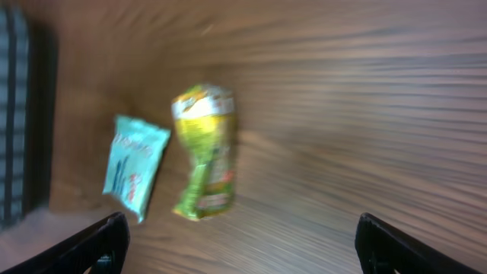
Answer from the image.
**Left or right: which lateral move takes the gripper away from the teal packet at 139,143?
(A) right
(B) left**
A

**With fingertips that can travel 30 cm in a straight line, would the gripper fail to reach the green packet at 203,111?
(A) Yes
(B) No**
B

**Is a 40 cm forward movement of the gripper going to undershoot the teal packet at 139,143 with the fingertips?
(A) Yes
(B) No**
B

